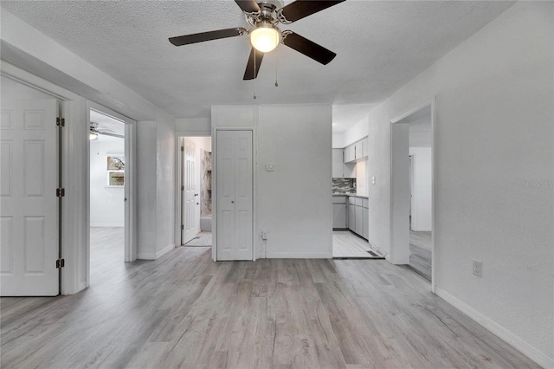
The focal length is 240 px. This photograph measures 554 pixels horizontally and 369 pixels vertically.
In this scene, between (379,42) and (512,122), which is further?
(379,42)

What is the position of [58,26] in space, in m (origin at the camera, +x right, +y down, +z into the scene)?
(-1.71, -1.24, 1.90)

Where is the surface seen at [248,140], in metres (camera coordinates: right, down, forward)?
(-0.45, -0.68, 3.77)

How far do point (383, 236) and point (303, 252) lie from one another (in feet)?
4.21

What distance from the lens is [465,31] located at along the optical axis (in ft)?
6.62

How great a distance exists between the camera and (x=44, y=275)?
8.31ft

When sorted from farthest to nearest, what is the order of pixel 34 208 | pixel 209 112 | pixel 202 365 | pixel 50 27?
pixel 209 112, pixel 34 208, pixel 50 27, pixel 202 365

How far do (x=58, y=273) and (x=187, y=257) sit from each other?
158 centimetres

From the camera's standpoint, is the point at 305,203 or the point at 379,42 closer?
the point at 379,42

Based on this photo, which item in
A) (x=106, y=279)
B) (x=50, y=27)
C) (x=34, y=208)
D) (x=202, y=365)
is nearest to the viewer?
(x=202, y=365)

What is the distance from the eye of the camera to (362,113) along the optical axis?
4438 mm

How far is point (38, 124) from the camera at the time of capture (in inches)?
98.6

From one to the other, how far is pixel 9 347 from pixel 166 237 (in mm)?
2475

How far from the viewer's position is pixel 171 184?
443 centimetres

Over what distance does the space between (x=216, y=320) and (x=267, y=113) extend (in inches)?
113

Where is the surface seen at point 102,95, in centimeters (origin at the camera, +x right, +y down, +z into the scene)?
(-195, -99, 271)

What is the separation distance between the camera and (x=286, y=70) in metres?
2.64

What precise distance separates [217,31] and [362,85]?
7.14ft

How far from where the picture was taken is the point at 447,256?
241 cm

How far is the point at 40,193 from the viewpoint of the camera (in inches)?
98.9

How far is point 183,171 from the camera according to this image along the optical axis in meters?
4.62

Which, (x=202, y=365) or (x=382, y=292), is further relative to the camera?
(x=382, y=292)

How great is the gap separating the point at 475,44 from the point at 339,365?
273cm
